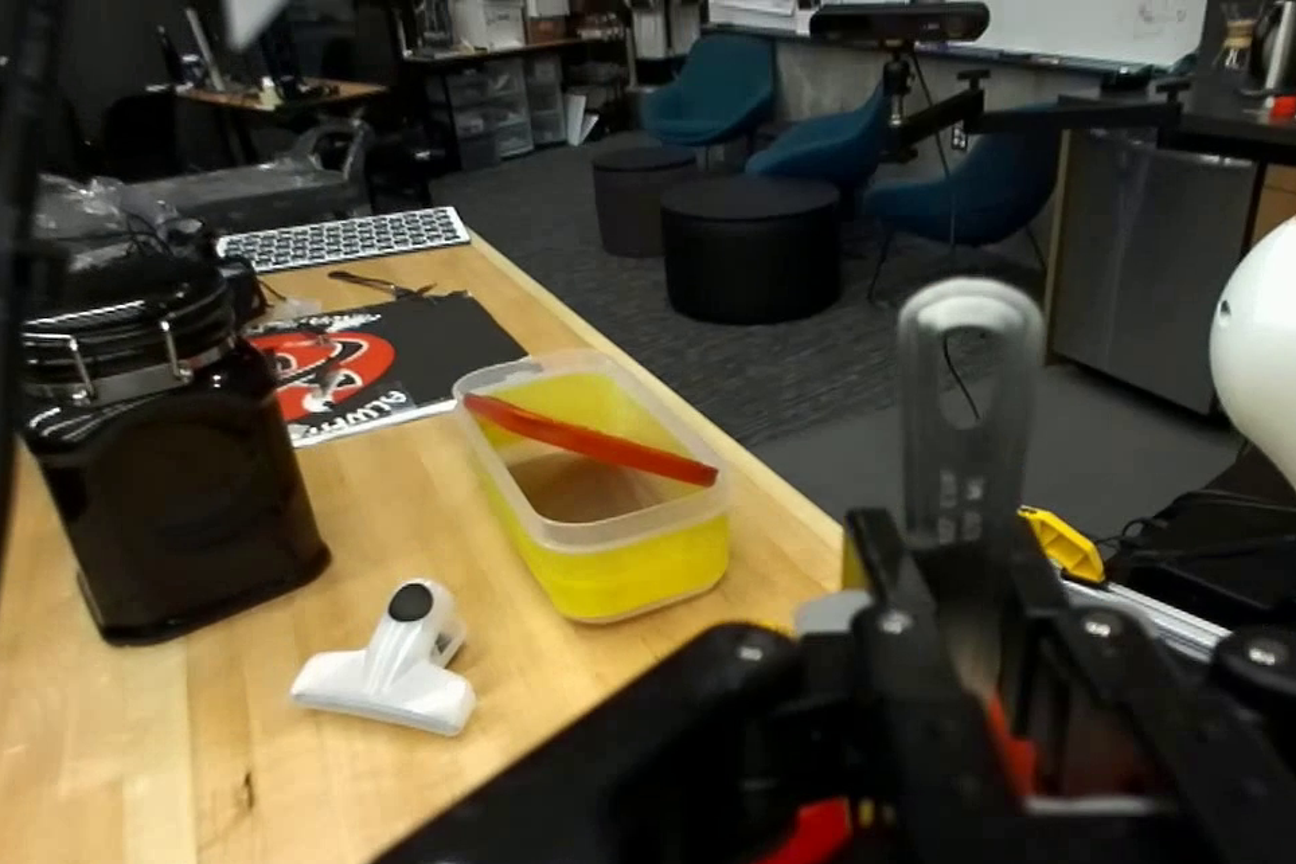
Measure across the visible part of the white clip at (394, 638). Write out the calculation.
True size ≈ 6.6 cm
Edge pixels: (378, 718), (406, 583)
Size in pixels = √((406 − 378)² + (718 − 583)²) = 138 px
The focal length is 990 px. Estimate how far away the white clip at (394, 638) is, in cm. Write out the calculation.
Depth = focal length × true size ÷ size in pixels = 990 × 6.6 ÷ 138 = 47.3 cm
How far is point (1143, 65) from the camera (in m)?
3.33
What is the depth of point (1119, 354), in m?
3.08
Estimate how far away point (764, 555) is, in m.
0.58
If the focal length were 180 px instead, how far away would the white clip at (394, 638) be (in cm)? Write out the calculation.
Depth = focal length × true size ÷ size in pixels = 180 × 6.6 ÷ 138 = 8.6 cm
